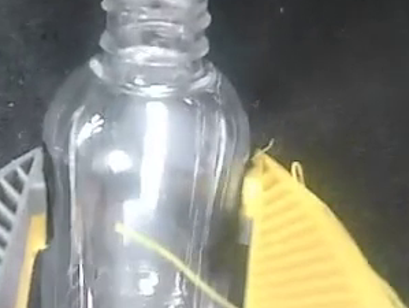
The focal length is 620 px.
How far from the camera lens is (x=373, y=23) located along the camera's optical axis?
136 millimetres

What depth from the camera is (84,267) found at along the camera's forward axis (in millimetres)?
120

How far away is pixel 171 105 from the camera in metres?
0.112

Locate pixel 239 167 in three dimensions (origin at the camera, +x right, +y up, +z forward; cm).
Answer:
(0.7, -0.3, 12.2)

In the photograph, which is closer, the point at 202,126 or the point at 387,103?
the point at 202,126

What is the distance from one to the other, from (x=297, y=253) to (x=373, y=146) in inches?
2.15

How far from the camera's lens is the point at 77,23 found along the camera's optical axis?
128mm

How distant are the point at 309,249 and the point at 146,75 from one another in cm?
4.0

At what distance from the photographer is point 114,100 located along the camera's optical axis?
0.113 metres

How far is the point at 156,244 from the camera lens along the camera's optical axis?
0.385ft

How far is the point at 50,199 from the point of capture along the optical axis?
120 millimetres

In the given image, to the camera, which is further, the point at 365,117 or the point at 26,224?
the point at 365,117

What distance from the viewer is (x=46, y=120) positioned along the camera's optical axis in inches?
5.35

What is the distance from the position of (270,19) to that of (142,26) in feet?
0.116

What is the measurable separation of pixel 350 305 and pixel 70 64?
74mm

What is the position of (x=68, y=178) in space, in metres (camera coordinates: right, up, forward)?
(-0.026, -0.005, 0.117)
